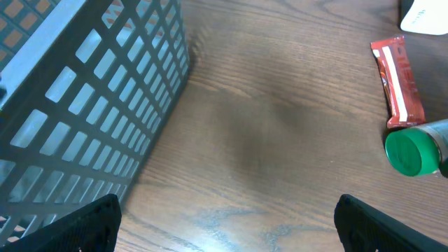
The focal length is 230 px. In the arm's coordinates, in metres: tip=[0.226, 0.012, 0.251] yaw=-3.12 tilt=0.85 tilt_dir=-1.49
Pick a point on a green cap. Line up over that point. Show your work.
Green cap: pixel (413, 154)
Spot straight below the gripper: (234, 216)
Offset right in the picture ~ 0.239 m
Offset up in the picture ~ 0.078 m
Picture right, in the arm's axes = (cos(yaw), sin(yaw)) = (cos(-3.12), sin(-3.12)) = (-1.000, -0.022)
Picture up, in the arm's axes = (-sin(yaw), cos(yaw)) = (0.022, -1.000)
Move = offset right * picture right + offset up * picture up = 0.239 * (-1.000, -0.022) + 0.078 * (0.022, -1.000) = (-0.237, -0.083) m
Goal = tip + move = (0.226, 0.012) + (-0.237, -0.083) = (-0.011, -0.071) m
Length of the move = sqrt((-0.237)**2 + (-0.083)**2) = 0.251 m
Already lined up (within 0.02 m)? 0.251 >= 0.02, so no
